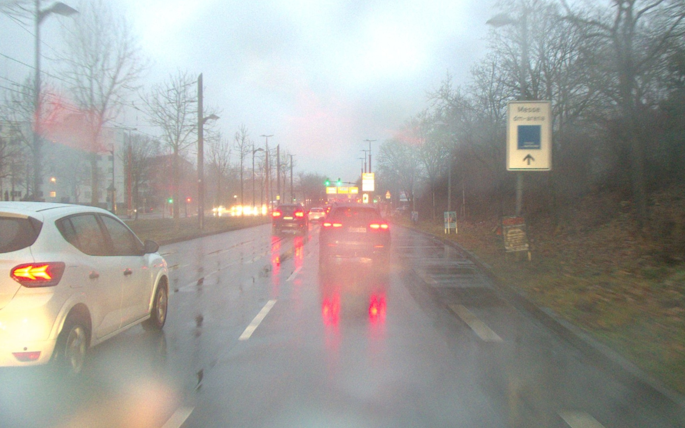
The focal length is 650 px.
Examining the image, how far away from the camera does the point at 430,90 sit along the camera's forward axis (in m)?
16.8

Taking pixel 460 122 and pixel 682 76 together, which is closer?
pixel 460 122

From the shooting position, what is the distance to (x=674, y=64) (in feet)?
58.6

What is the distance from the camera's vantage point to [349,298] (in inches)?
624

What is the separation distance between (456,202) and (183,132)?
18.1 metres

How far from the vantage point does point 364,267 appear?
16.0 meters

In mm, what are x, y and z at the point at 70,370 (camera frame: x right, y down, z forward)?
(-2054, 1130, 4988)

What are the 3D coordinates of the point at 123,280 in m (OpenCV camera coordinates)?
(-2.17, 0.63, 6.52)

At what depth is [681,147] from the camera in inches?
675

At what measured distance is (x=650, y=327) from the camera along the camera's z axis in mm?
7521

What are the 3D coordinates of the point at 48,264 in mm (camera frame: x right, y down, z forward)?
(-2197, 360, 4923)

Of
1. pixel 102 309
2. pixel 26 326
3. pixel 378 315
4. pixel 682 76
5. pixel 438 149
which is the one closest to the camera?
pixel 26 326

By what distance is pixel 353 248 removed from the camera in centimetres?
1595

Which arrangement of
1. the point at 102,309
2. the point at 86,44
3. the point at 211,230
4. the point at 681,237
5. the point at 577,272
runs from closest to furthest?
the point at 102,309
the point at 681,237
the point at 577,272
the point at 86,44
the point at 211,230

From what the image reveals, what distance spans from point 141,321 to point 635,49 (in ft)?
45.0

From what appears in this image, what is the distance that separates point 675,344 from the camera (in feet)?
21.3

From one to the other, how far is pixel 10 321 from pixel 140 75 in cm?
1825

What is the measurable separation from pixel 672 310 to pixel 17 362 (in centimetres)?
758

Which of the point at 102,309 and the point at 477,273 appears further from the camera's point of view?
the point at 477,273

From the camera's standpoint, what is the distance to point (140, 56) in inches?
830

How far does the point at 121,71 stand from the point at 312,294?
10.6 metres

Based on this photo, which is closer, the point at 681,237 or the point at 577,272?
the point at 681,237

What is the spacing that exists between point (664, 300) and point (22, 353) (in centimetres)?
821
